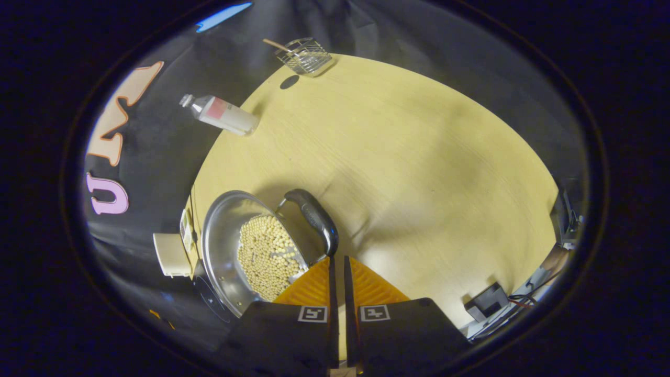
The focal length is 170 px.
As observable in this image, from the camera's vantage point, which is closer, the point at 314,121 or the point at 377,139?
the point at 377,139

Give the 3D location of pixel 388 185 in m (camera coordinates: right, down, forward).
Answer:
(0.060, -0.009, 0.184)

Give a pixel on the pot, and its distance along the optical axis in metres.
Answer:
[230,246], 0.263 metres

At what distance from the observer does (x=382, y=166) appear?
0.190 meters

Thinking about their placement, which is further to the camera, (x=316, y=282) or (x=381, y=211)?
(x=381, y=211)

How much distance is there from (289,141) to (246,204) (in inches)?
5.39

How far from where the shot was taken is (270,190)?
26.1cm

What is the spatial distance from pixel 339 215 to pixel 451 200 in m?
0.134

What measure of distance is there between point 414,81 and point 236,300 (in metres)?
0.532

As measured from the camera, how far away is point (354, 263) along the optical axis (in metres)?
0.128

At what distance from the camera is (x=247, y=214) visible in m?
0.253

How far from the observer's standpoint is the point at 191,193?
443 mm

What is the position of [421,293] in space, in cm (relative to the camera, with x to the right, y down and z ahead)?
(10.1, 13.4, 14.4)

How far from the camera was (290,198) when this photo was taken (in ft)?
0.478

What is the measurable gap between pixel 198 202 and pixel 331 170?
0.474m

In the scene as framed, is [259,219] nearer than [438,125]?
No

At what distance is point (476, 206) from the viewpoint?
13.5cm

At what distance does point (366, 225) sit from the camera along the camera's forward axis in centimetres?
18.8
